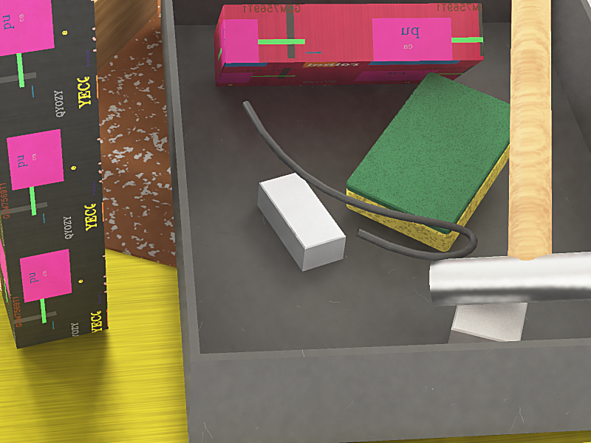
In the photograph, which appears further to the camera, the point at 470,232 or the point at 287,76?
the point at 287,76

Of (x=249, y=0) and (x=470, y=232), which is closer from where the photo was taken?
(x=470, y=232)

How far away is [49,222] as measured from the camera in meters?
0.69

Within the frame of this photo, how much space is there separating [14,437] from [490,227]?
0.34 m

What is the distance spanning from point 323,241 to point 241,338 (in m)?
0.08

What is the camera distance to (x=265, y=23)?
0.85 m

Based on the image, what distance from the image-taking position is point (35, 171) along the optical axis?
66.6 cm

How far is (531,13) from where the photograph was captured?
81.5cm

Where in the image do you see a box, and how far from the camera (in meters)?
(345, 43), 0.857 meters

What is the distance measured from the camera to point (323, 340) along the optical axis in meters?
0.77

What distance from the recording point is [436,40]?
0.86 meters

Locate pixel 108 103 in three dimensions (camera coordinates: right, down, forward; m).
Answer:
(-0.133, -0.084, 0.921)

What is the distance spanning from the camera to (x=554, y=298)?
724mm

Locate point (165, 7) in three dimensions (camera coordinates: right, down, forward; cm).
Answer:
(-9.0, -14.7, 89.0)

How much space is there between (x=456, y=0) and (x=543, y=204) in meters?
0.30

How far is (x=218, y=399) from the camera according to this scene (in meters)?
0.68

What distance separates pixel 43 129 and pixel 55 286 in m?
0.11

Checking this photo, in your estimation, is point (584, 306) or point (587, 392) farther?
point (584, 306)
